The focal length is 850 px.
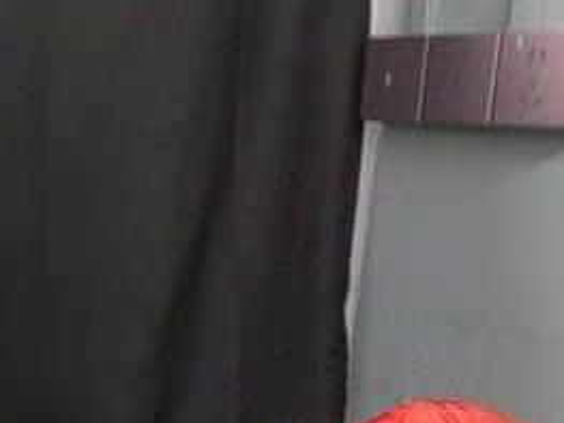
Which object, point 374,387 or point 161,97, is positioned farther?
point 374,387

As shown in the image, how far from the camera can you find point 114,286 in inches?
34.05

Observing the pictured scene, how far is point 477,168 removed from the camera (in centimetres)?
82.8

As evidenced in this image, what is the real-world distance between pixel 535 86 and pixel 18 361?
547 mm

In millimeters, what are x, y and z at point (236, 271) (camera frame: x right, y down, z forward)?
(-45, 64, 906)

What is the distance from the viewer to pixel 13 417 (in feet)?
2.763

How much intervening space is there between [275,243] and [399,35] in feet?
0.850

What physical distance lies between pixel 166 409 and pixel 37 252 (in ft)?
0.701

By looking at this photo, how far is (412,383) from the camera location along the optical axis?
2.886 ft

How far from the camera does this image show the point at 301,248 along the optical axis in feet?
3.006

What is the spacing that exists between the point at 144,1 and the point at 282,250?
0.285 metres

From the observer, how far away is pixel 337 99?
35.73 inches

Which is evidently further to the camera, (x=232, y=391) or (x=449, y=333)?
(x=232, y=391)

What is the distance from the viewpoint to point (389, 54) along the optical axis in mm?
876

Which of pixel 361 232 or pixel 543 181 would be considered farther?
pixel 361 232

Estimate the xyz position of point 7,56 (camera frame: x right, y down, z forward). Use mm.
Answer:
(-242, -137, 794)

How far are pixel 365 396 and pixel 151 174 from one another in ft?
1.098

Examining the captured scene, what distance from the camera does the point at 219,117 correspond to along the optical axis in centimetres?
88.5

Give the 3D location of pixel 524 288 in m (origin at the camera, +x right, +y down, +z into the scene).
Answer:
(0.229, 0.073, 0.776)

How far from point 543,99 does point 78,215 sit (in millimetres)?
451

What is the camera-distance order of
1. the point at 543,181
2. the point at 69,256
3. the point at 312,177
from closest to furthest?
1. the point at 543,181
2. the point at 69,256
3. the point at 312,177

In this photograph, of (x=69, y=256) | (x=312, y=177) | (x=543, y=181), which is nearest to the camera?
(x=543, y=181)

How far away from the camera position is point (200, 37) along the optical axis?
867 millimetres
